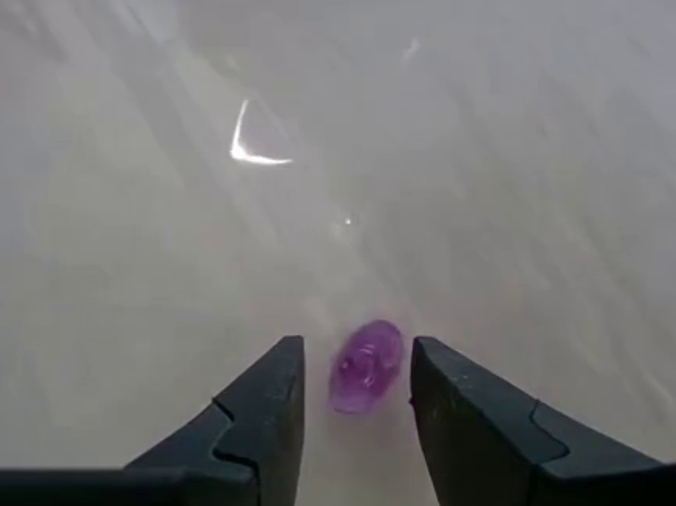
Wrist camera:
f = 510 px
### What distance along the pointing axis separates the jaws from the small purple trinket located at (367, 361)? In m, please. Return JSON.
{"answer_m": 0.014}

